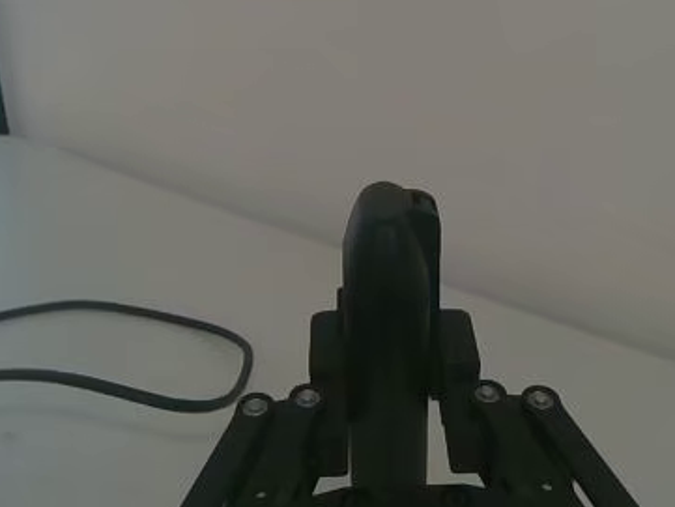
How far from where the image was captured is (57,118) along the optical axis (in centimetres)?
73.2

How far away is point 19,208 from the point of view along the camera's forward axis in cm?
58.8

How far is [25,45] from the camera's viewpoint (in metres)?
0.711

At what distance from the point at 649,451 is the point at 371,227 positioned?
0.287 m

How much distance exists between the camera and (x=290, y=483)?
0.136 m

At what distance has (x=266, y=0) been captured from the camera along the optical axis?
0.528 m

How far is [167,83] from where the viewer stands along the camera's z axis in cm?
62.3

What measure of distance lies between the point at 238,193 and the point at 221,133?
0.053 m

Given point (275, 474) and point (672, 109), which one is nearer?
point (275, 474)

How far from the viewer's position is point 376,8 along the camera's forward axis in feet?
1.576

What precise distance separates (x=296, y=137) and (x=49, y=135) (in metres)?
0.319

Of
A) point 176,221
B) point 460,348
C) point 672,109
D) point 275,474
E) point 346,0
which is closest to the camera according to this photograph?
point 275,474

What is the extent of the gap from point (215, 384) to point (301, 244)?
0.163m

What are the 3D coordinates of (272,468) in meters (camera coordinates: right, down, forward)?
(-0.012, 0.039, 0.140)

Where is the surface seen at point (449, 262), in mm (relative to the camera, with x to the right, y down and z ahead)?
(82, 6, 536)

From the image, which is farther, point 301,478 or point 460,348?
point 460,348

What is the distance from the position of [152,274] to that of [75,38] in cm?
28.6

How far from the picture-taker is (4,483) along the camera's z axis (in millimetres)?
358

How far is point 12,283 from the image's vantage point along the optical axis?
49.7cm

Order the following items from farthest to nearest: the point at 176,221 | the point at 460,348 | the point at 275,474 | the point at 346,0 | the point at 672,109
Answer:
the point at 176,221, the point at 346,0, the point at 672,109, the point at 460,348, the point at 275,474

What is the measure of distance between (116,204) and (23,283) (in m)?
0.116

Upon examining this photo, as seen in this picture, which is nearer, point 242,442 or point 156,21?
point 242,442

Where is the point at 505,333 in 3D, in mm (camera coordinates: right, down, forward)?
(103, 49, 454)
